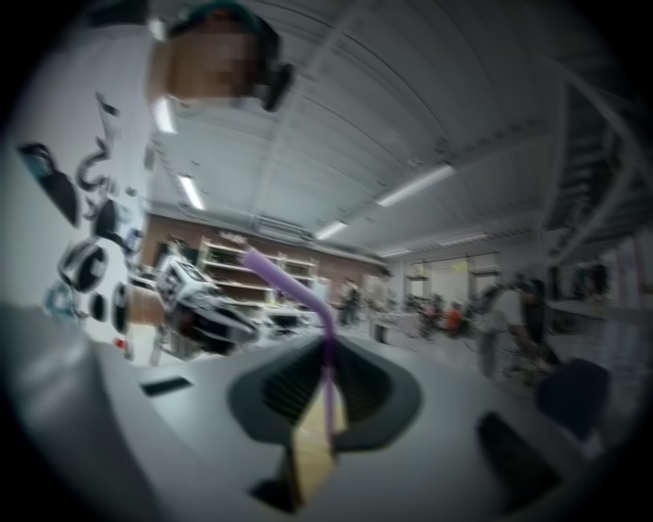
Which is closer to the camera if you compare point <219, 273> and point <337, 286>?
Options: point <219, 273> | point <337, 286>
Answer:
point <219, 273>
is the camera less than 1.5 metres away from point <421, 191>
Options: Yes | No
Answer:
No
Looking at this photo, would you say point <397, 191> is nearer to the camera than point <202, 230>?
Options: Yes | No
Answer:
Yes
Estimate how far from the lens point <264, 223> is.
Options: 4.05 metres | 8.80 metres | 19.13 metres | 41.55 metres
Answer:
4.05 metres
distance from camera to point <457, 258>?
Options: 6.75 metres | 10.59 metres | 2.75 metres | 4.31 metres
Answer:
4.31 metres
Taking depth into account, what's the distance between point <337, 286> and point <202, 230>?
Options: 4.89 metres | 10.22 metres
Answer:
4.89 metres
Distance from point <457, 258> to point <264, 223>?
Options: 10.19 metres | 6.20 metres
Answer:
6.20 metres
